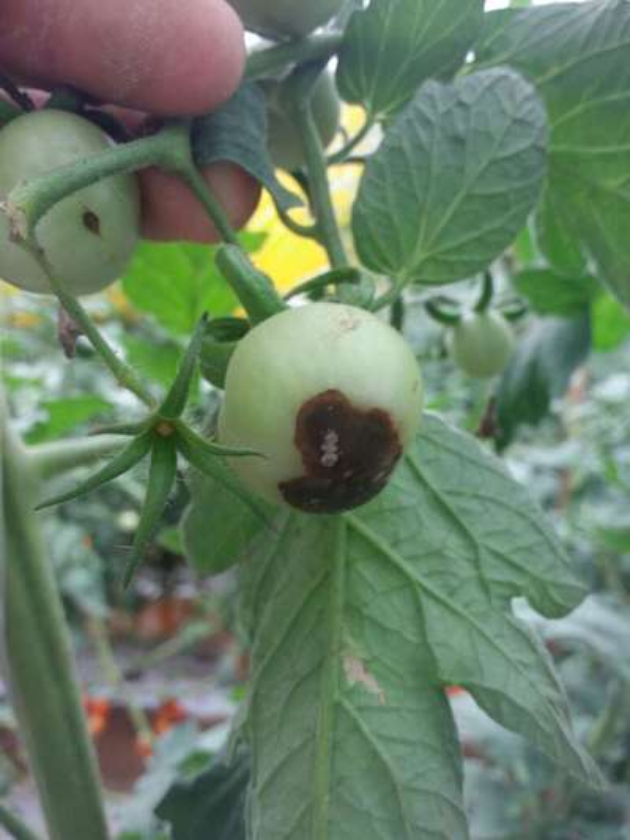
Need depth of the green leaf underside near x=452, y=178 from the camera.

About 0.252 m from the camera.

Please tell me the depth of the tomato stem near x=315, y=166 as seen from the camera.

I'd estimate 0.273 m.

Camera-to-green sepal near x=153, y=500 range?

0.211 m, roughly.

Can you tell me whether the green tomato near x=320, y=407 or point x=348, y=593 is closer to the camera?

The green tomato near x=320, y=407 is nearer the lens.

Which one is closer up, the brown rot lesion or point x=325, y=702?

The brown rot lesion is closer.

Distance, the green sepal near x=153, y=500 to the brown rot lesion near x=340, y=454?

Roughly 0.031 m in a straight line.

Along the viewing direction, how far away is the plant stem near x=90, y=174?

About 0.219 m from the camera.

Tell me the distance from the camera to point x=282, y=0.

About 0.269 m.

